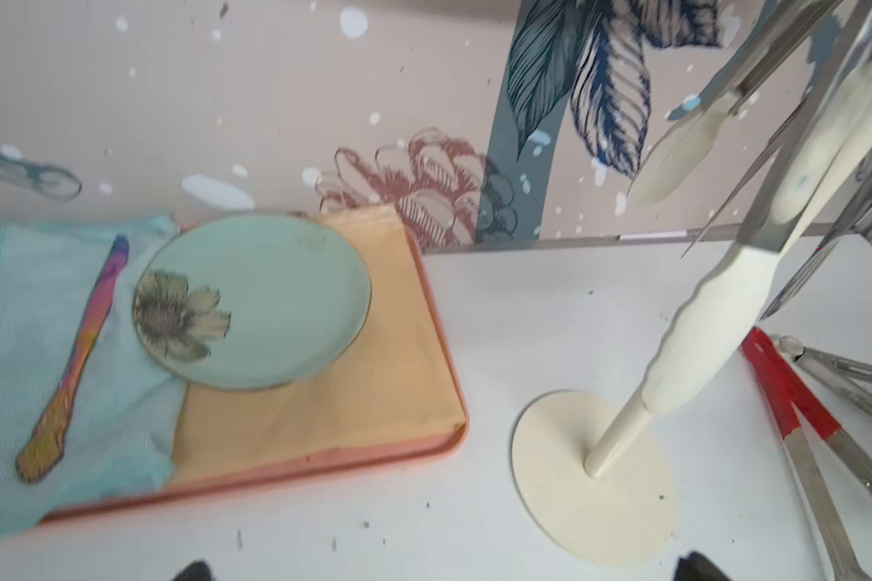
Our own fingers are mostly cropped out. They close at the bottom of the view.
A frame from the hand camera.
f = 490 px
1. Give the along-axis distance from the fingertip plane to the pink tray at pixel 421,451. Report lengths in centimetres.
23 centimetres
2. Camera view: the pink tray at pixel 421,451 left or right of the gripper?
left
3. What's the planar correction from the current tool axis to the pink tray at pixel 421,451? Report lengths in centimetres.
1 centimetre left, then 18 centimetres down
